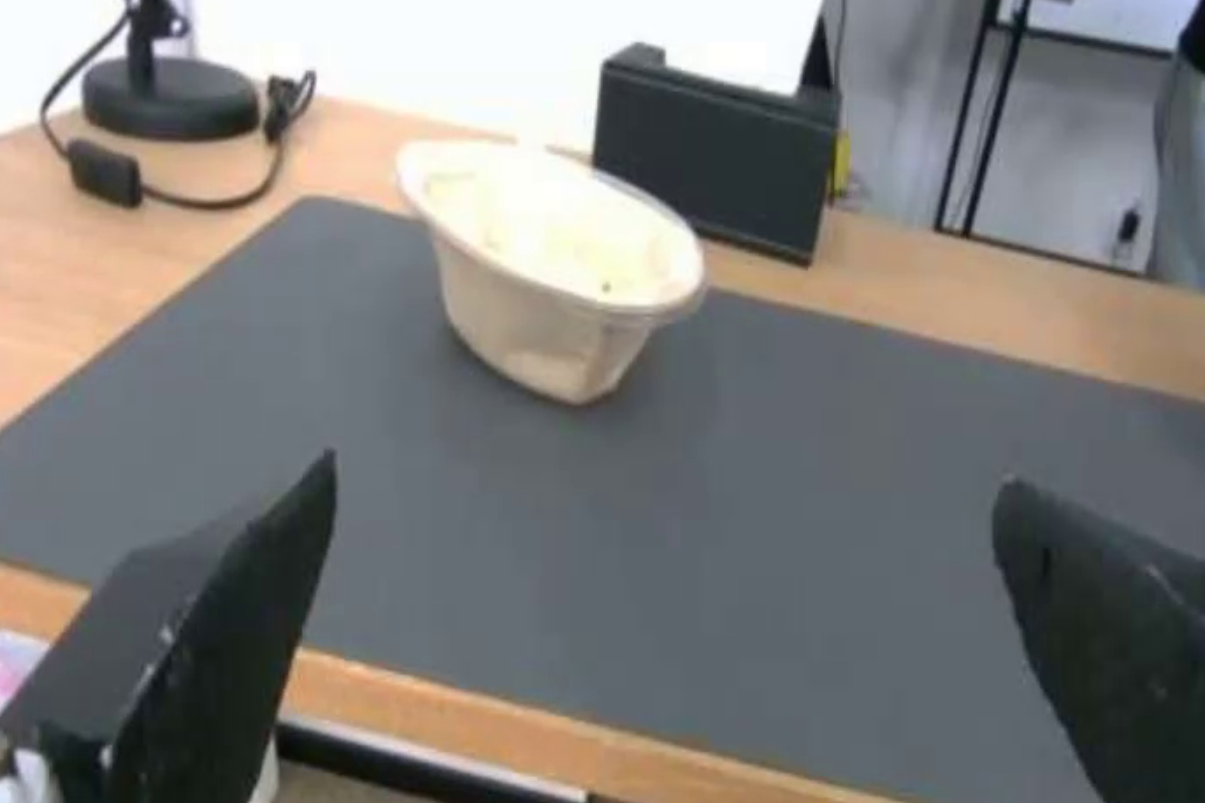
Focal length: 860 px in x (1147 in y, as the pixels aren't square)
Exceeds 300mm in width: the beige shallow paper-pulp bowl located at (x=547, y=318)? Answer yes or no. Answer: No
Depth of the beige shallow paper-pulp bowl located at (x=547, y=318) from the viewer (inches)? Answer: 17.3
